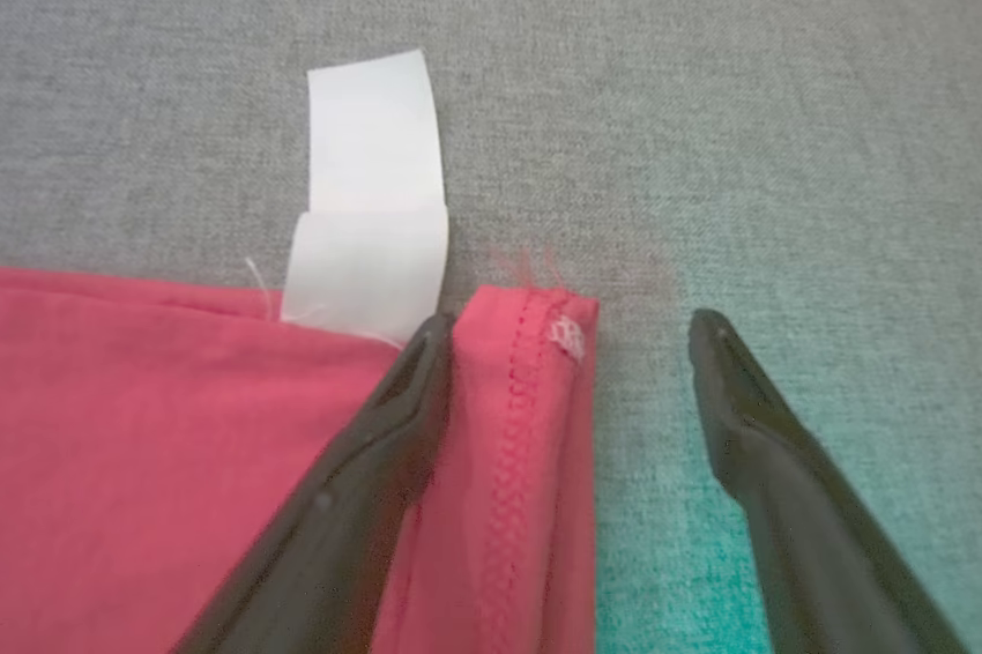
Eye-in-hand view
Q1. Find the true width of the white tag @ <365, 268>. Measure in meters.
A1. Around 0.025 meters, I'd say.

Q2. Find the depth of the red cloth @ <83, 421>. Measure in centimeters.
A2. I'd estimate 8.6 centimeters.

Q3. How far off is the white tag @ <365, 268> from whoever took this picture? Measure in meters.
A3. Roughly 0.101 meters.

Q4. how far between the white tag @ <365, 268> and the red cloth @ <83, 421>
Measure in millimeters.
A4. Approximately 49 millimeters.

